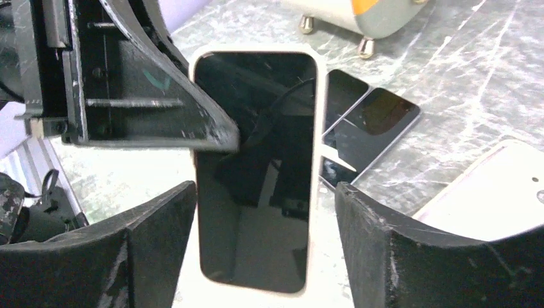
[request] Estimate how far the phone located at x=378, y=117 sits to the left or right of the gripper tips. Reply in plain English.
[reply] To be in line with the phone located at x=378, y=117, the fingertips should slide 13.2 cm right.
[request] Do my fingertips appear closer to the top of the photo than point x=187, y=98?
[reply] No.
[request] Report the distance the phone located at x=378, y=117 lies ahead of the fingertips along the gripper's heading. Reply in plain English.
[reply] Looking down the gripper's axis, the fingertips are behind the phone located at x=378, y=117 by 17.6 cm.
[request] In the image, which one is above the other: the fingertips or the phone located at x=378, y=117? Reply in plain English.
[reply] In the image, the phone located at x=378, y=117 is above the fingertips.
